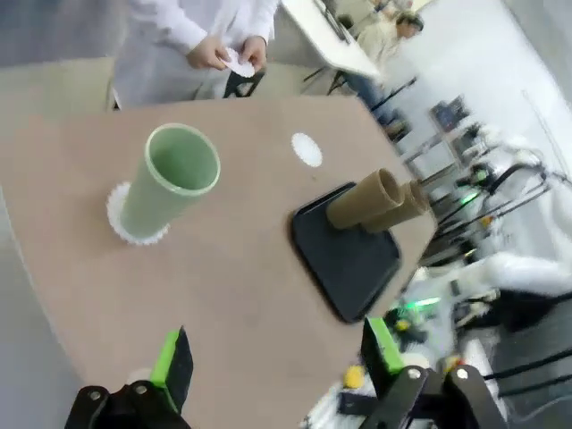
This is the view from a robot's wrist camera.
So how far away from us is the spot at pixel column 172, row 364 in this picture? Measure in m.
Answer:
0.108 m
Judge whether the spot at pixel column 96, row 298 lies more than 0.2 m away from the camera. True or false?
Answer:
True
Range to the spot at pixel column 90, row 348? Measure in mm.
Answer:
323 mm
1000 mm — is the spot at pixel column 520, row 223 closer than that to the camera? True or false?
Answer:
False
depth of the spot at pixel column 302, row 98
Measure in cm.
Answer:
88.7 cm
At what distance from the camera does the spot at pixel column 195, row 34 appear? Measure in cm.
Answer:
59.0 cm
